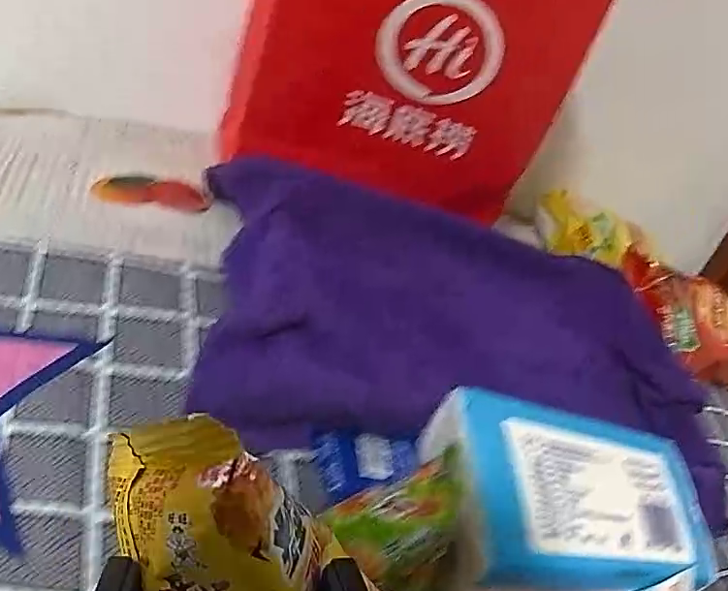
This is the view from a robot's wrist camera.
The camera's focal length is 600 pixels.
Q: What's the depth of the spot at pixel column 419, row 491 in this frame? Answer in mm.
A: 210 mm.
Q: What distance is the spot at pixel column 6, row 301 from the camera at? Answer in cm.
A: 26.5 cm.
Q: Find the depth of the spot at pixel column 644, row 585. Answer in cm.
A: 23.3 cm.
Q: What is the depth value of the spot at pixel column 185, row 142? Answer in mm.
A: 473 mm.
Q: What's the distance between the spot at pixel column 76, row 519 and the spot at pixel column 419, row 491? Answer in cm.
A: 13.3 cm.
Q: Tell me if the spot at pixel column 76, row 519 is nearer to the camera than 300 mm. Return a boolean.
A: True
